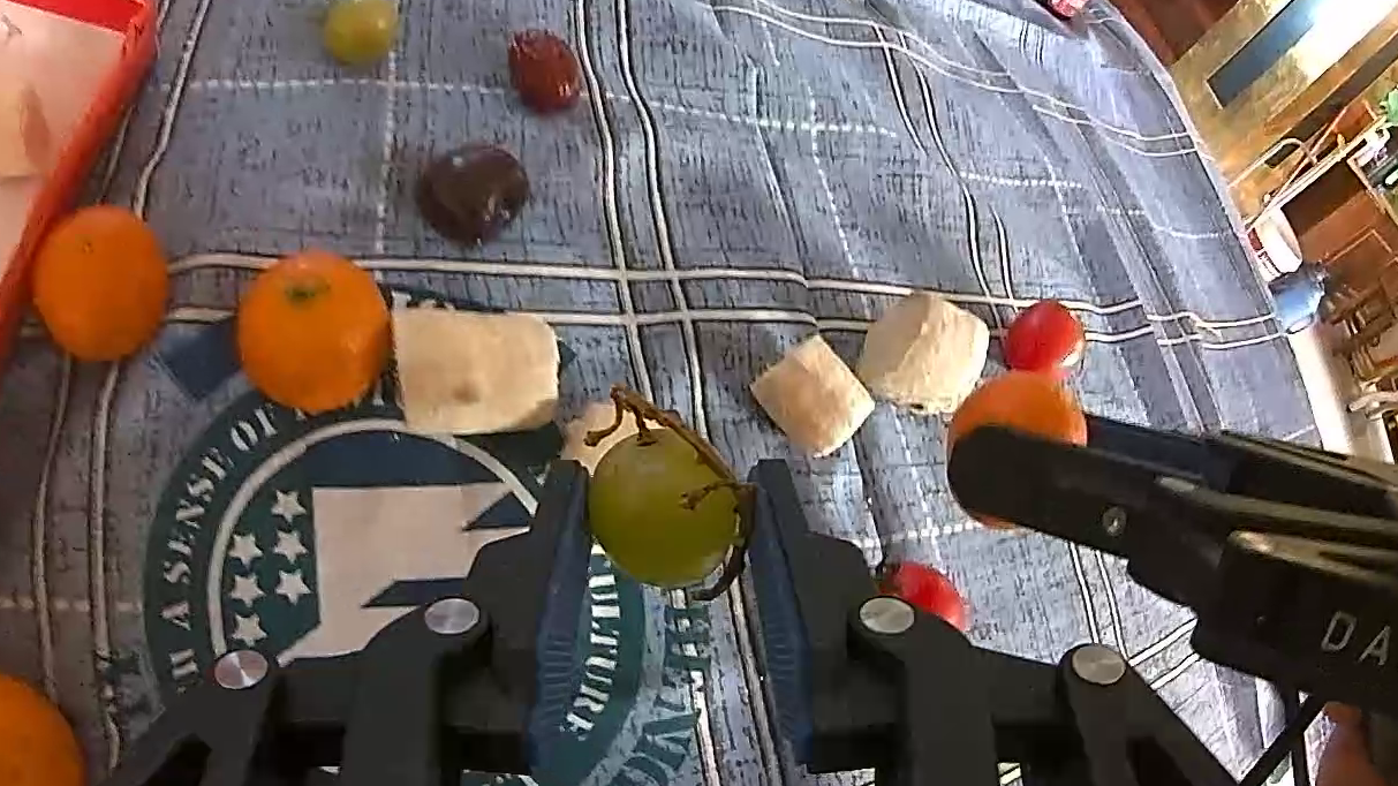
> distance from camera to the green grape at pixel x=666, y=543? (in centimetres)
11.5 cm
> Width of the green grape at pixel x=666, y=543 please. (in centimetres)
2.8 cm
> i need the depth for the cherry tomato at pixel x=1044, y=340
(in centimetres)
23.5 cm
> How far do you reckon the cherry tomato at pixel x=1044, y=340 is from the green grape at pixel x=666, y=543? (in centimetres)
18.6 cm
